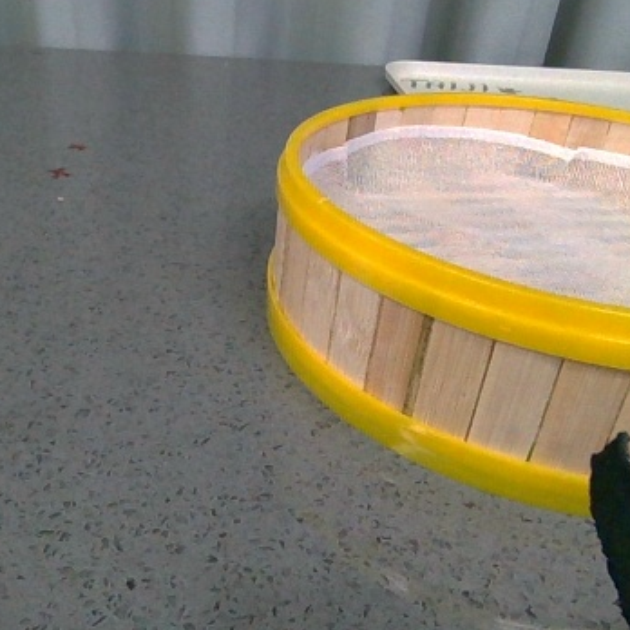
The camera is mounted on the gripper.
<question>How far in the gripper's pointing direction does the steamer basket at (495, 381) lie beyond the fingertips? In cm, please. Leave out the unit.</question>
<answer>8.9</answer>
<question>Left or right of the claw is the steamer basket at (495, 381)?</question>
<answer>right</answer>
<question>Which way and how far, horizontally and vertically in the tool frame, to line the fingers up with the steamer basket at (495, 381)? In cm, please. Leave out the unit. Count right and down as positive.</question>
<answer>[6.9, 4.5]</answer>
